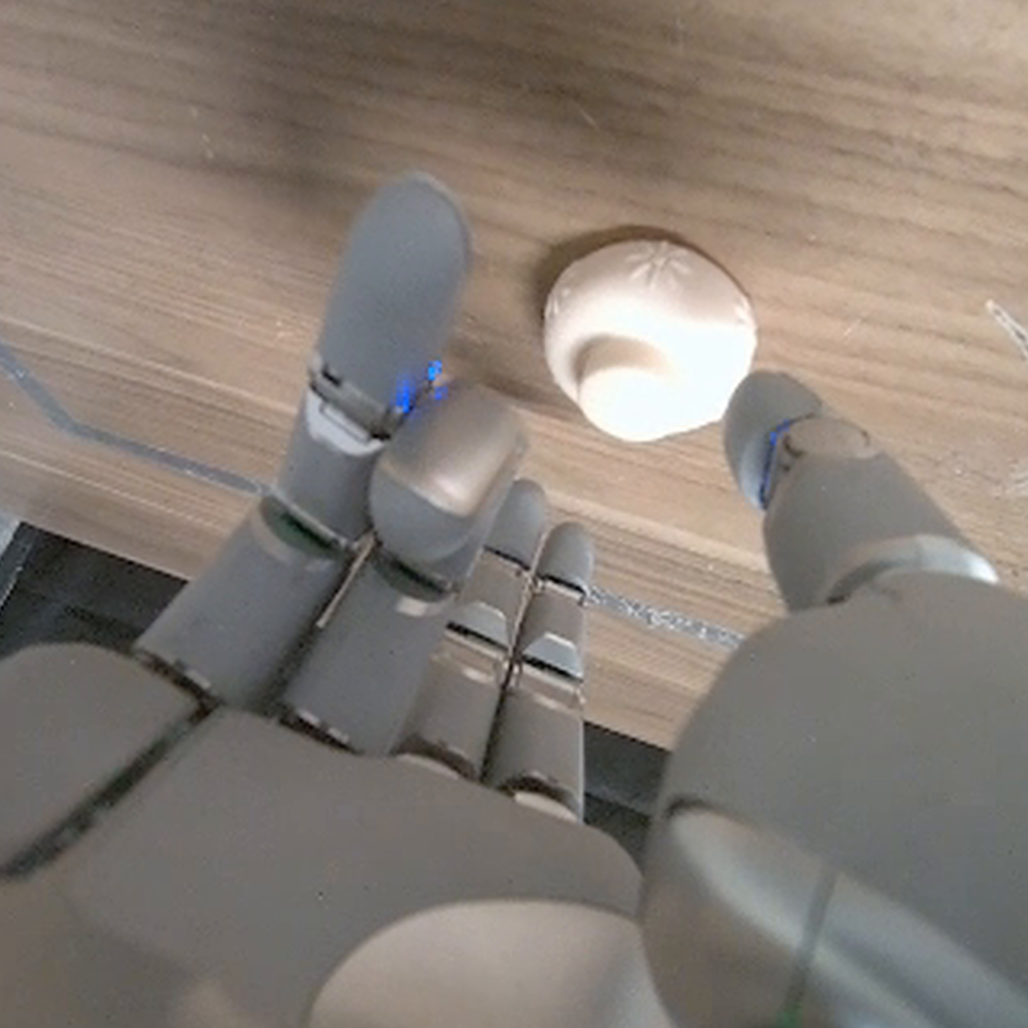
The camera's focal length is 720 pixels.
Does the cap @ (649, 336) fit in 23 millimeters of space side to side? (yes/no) No
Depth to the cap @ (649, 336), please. 15.7 centimeters
